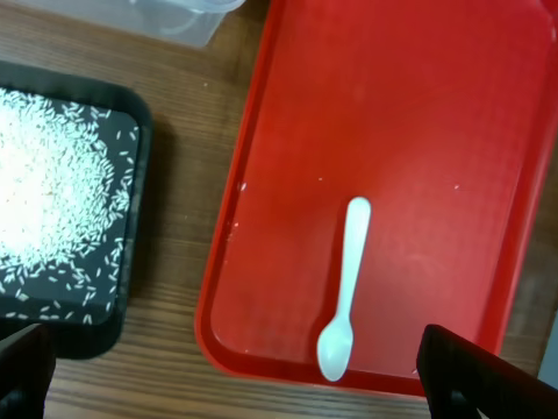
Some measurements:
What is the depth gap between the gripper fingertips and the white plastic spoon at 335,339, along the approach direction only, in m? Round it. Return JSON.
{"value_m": 0.17}
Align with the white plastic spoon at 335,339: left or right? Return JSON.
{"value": "right"}
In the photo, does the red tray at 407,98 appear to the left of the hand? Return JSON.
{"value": false}
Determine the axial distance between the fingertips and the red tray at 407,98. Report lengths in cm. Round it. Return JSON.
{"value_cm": 28}
